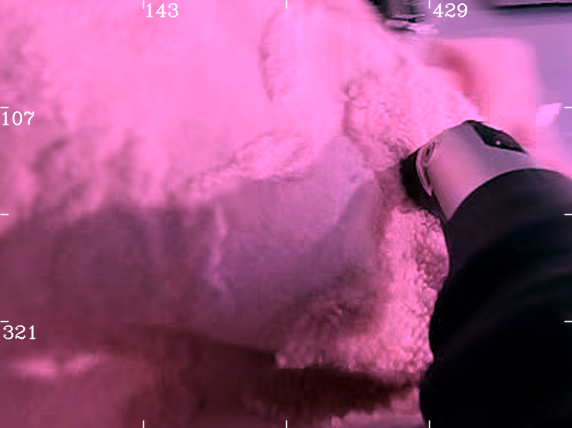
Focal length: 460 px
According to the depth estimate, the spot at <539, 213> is 87 mm from the camera.
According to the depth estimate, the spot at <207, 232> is 133 mm from the camera.
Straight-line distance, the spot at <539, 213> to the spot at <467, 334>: 30 mm.
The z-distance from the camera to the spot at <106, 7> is 144 mm.
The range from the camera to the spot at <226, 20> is 146 mm.
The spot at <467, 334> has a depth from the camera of 80 mm.
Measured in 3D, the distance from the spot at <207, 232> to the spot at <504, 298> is 82 mm.
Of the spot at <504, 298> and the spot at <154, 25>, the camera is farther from the spot at <154, 25>.
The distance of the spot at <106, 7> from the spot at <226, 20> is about 34 mm.
